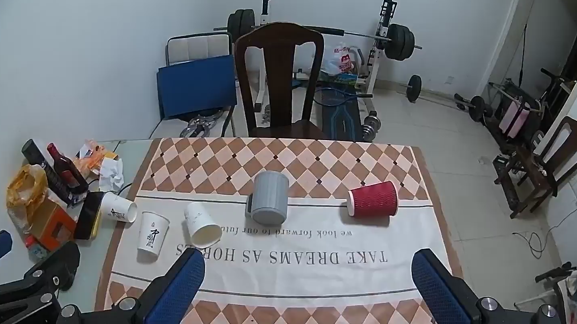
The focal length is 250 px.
Suppose the plain white cup near column 114, row 206 leans over sideways onto the red ribbed cup near column 378, row 199. Which side of the plain white cup near column 114, row 206 should be propped, right or left, camera's view? Return JSON.
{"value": "right"}
From the viewpoint of someone standing in front of the camera but facing away from the lens, on which side, right or left, does the plain white cup near column 114, row 206 sit relative to the red ribbed cup near column 378, row 199? Return JSON.
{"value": "left"}
